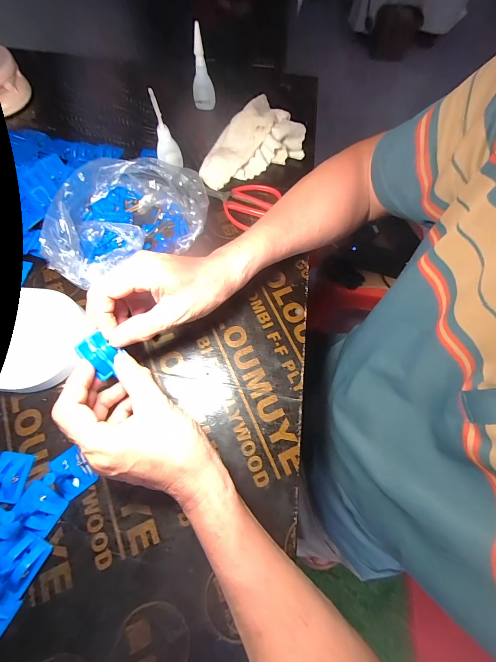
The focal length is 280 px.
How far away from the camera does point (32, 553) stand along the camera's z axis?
261 mm

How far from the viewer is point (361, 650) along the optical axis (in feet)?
0.692

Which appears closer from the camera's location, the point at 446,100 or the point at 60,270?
the point at 446,100

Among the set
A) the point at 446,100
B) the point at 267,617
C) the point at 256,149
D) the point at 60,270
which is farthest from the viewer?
the point at 256,149

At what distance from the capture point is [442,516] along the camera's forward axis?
0.241m

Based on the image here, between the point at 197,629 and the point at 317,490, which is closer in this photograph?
the point at 197,629

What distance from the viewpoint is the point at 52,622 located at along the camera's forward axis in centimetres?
24.7

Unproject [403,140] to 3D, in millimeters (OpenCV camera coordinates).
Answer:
(161, -198, 292)

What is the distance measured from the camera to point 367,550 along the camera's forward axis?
0.434 m

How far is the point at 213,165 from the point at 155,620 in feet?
1.769

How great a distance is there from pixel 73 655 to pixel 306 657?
20.1cm

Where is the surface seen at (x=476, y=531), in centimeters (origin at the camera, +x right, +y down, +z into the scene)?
(17.4, 15.2, 21.3)

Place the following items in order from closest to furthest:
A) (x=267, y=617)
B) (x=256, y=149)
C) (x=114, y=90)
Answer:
(x=267, y=617) → (x=256, y=149) → (x=114, y=90)

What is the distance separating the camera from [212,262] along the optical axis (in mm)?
296

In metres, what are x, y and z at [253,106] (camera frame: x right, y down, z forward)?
(0.008, -0.349, 0.437)

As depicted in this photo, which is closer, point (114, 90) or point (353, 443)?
point (353, 443)

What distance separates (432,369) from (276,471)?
0.609ft

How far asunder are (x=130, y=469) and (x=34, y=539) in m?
0.147

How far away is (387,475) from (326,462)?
169 millimetres

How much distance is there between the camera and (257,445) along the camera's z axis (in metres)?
0.304

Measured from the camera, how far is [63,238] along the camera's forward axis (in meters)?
0.334

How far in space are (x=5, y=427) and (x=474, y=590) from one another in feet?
1.475

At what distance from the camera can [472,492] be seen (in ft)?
0.733
